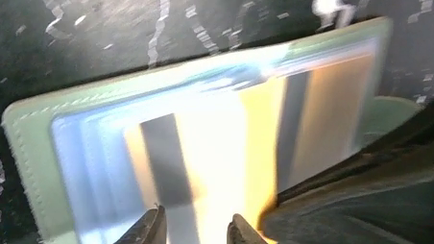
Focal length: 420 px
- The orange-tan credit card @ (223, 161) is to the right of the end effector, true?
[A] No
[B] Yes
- [B] Yes
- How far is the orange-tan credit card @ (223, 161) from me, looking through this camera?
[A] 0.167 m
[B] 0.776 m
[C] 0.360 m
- [A] 0.167 m
